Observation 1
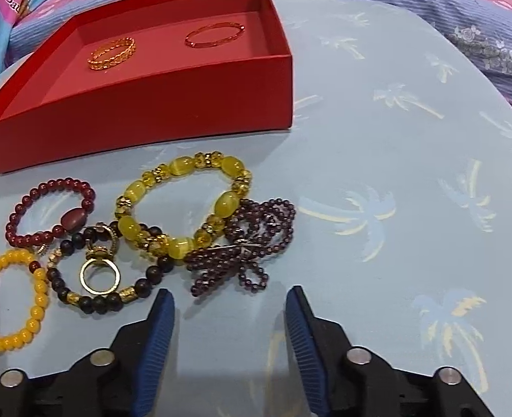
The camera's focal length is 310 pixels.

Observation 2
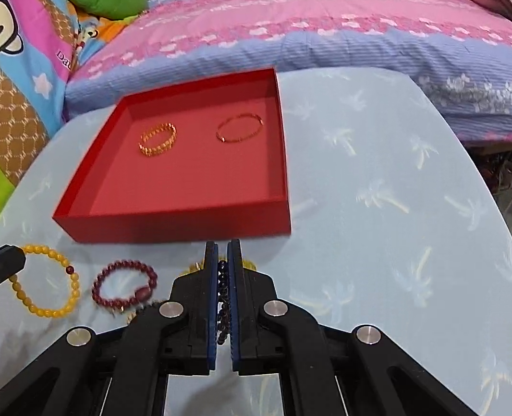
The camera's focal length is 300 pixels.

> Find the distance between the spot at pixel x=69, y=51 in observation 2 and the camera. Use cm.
56.1 centimeters.
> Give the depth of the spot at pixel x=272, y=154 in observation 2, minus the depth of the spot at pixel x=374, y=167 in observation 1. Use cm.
16.3 centimeters.
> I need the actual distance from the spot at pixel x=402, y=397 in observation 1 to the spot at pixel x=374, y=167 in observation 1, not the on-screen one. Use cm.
13.0 centimeters.
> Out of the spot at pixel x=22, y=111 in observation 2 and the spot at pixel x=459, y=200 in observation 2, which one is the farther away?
The spot at pixel x=22, y=111 in observation 2.
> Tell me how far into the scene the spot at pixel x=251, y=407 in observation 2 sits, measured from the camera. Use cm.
17.9 centimeters.
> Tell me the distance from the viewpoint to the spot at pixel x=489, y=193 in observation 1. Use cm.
15.5 centimeters.
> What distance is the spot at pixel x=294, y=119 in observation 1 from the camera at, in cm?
19.9 centimeters.
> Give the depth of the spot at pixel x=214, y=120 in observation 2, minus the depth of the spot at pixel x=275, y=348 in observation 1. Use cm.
27.8 centimeters.
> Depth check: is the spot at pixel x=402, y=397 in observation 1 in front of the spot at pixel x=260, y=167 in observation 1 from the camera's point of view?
Yes.
